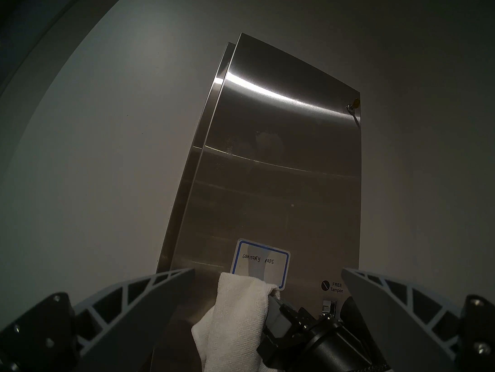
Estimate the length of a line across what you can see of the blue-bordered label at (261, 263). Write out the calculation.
True size ≈ 8.3 cm
Edges: (233, 256), (287, 271)
Size in the image = √((287 - 233)² + (271 - 256)²) = 56 px
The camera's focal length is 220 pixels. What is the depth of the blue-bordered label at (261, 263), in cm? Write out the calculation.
Depth = focal length × true size / size in the image = 220 × 8.3 / 56 = 32.6 cm
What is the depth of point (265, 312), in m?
0.24
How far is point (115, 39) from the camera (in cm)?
34.9
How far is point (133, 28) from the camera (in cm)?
36.8
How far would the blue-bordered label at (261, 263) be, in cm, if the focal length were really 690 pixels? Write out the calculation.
Depth = focal length × true size / size in the image = 690 × 8.3 / 56 = 102.3 cm
